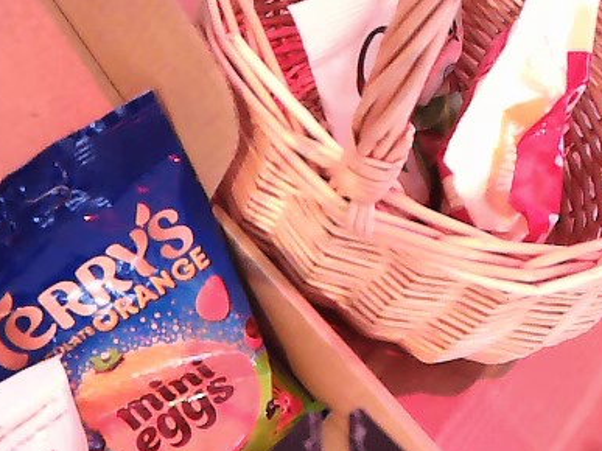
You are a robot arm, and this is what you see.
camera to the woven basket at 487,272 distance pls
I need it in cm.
About 22.9 cm.
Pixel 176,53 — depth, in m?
I'd estimate 0.238 m.
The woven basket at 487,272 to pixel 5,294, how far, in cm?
The distance is about 15.8 cm.
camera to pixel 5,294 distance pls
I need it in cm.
23.1 cm.
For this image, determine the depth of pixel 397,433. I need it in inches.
10.1 in or so.
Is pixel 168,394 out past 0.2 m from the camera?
Yes.
